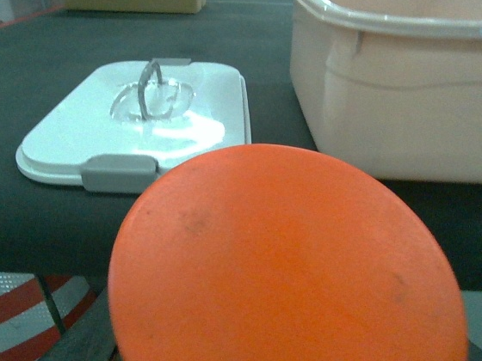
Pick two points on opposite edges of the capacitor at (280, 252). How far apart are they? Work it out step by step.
Actual span ≈ 6.6 cm
Endpoints: (112, 252), (443, 252)
Apparent span = 443 - 112 = 331 px
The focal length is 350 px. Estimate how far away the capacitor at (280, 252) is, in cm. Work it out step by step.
Depth = focal length × actual span / apparent span = 350 × 6.6 / 331 = 7.0 cm
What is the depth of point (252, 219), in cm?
7.1
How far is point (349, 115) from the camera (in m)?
0.278
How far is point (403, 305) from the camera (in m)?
0.060
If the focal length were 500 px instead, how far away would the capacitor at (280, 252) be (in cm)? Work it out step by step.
Depth = focal length × actual span / apparent span = 500 × 6.6 / 331 = 10.0 cm
